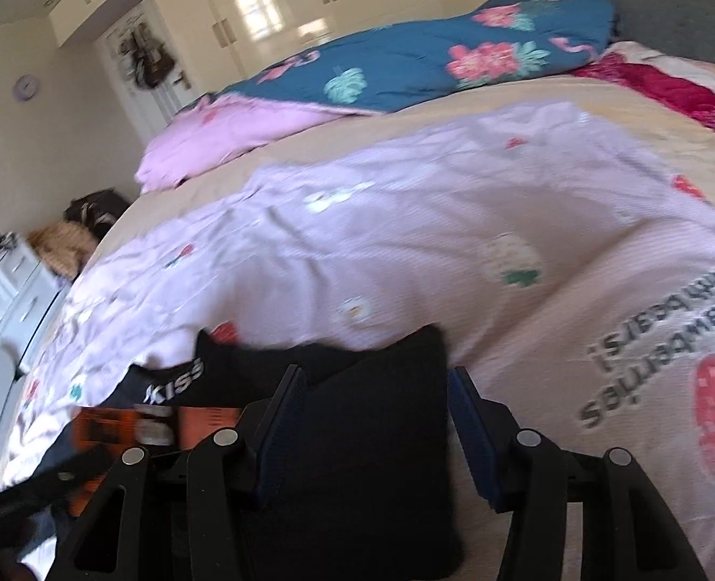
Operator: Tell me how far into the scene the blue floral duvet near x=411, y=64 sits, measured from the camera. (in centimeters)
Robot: 68
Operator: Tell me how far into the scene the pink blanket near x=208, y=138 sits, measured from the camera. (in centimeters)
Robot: 94
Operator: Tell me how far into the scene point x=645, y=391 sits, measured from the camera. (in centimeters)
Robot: 15
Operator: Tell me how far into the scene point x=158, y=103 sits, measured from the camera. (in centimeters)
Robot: 235
